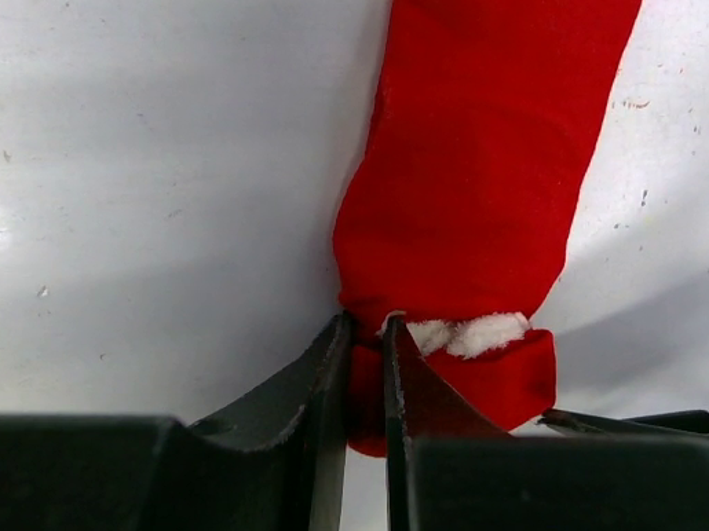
Which side border of the image, right or left, has more space between it and the white motif?

left

If you read the image row by row starting at the top edge, which of the white motif or the red socks seen at column 503, row 138 comes up first?

the red socks

With the gripper at the image centre, which of its sides is less likely to bump the white motif, left or right?

left

Rotate this image 180 degrees: would the red socks seen at column 503, row 138 then appear lower than the white motif?

yes

